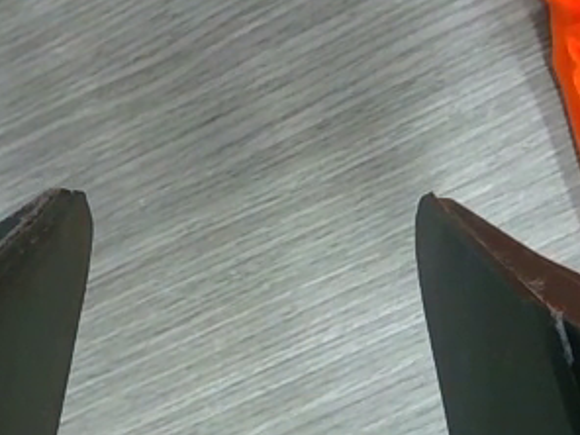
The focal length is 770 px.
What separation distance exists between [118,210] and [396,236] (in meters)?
0.08

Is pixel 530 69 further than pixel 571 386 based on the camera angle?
Yes

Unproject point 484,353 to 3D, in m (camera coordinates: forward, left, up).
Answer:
(0.111, -0.027, -0.019)

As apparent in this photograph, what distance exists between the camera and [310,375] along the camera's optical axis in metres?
0.24

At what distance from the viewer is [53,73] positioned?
0.22 meters

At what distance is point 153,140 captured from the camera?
0.22 meters

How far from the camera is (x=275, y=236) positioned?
0.23 meters

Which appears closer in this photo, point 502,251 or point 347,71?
point 502,251

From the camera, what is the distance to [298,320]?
23.4 cm

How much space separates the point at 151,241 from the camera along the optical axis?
0.756 ft

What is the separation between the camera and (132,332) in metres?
0.24

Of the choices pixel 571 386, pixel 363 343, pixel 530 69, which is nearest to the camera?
pixel 571 386

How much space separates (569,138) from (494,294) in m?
0.13

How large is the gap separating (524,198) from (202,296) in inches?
3.85

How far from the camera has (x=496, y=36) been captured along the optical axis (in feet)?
0.69

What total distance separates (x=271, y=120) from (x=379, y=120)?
3.1cm

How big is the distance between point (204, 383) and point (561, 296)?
16.2 cm

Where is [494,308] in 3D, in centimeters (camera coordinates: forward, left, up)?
(10.6, -2.7, -1.2)

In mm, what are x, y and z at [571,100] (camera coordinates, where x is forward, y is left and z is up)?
(209, -77, 32)

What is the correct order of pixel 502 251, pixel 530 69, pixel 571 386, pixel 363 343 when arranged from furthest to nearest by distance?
pixel 363 343
pixel 530 69
pixel 502 251
pixel 571 386

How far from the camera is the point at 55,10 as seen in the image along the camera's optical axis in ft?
0.70

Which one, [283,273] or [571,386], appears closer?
[571,386]
